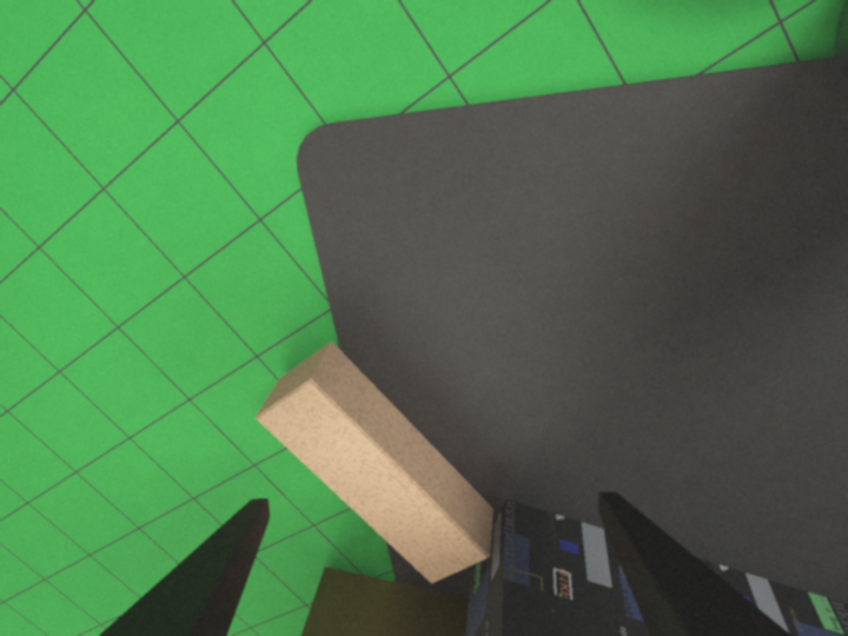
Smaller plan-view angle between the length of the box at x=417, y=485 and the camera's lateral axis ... 50 degrees
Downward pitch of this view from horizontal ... 61 degrees
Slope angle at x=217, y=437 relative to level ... 0 degrees
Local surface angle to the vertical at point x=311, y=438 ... 90 degrees
